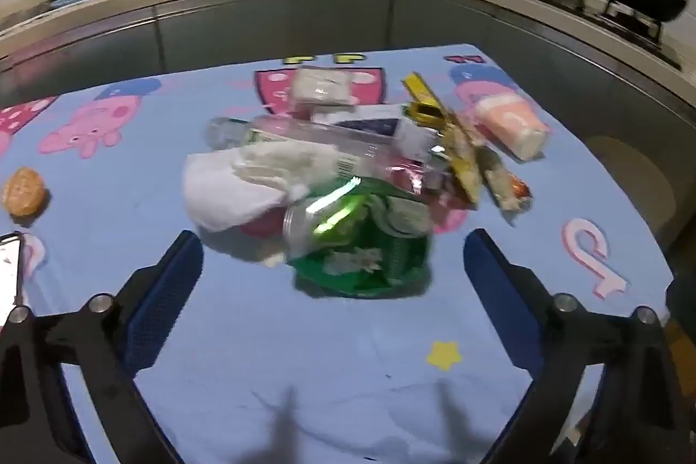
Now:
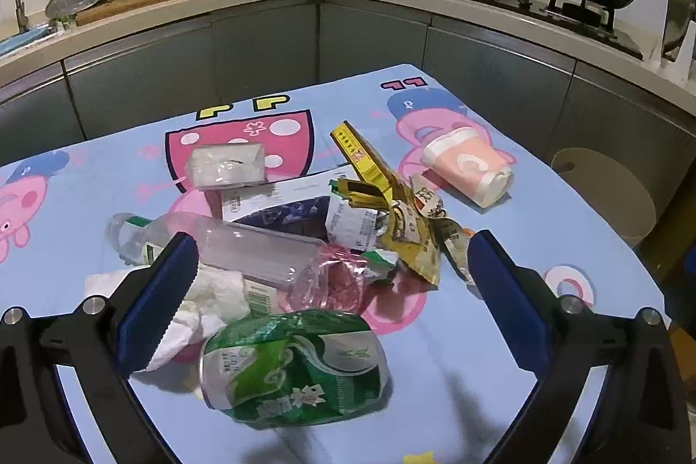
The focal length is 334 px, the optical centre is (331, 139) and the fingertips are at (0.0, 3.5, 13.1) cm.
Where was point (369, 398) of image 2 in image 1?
[416, 266]
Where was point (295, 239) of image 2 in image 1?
[374, 135]
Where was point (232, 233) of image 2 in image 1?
[322, 128]
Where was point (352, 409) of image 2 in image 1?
[400, 280]
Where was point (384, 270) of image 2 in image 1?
[436, 179]
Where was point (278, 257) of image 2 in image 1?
[360, 144]
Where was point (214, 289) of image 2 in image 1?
[311, 154]
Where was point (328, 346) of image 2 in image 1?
[393, 207]
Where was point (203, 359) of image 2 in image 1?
[289, 215]
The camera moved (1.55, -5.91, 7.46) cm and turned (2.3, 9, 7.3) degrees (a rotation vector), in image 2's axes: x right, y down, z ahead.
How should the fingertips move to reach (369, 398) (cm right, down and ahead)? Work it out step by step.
Same point in image 1: (416, 266)
Lens distortion: too large to triangulate
Depth ≈ 15.5 cm
Right of the camera ≈ 2.3 cm
Down from the camera ≈ 15.6 cm
Offset = (right, down, depth) − fingertips = (2.3, 15.6, 15.5) − (0.0, 3.5, 13.1) = (2.3, 12.1, 2.4) cm
Would closing now pinch that exact spot? no
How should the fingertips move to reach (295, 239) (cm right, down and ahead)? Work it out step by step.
Same point in image 1: (374, 135)
Lens distortion: small
With the camera's turn undone = (374, 135) rotated by (-2.3, -9, -7.3) degrees = (321, 146)
Disparity in y = 146 − 239 = -93 px
Pixels from centre = 146 − 139 = 7 px
Depth = (focal length × move down − pixels from centre × move ahead) / disparity = (334 × (-5.91) − 7 × 7.46) / (-93) = (-1973.94 − 52.22) / (-93) = -2026.16 / (-93) = 21.8 cm
Right of the camera ≈ -2.4 cm
Down from the camera ≈ 6.7 cm
Offset = (right, down, depth) − fingertips = (-2.4, 6.7, 21.8) − (0.0, 3.5, 13.1) = (-2.4, 3.2, 8.7) cm
Would closing now pinch that exact spot? no
